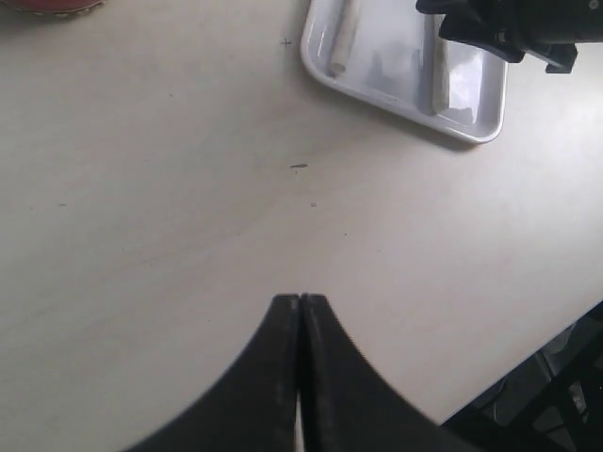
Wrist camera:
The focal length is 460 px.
Now find how far the spot at (x=47, y=185) is from the table at (x=188, y=188). (in cm)
Answer: 8.7 cm.
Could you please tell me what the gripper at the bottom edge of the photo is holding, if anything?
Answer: Nothing that can be seen.
Ranking the spot at (x=454, y=167) and the spot at (x=236, y=240) by distance from the camera, which comes out farther?
Answer: The spot at (x=454, y=167).
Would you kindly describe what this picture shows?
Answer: A pale wooden table is seen from above, with a light-coloured tray holding whitish stick-like pieces, a black mechanical part reaching over the tray, part of a red rounded object at the top left, and a dark pointed gripper at the bottom.
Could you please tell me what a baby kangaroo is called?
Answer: A baby kangaroo is called a joey.
The spot at (x=415, y=56) and the spot at (x=307, y=331): which is further from the camera?
Answer: The spot at (x=415, y=56).
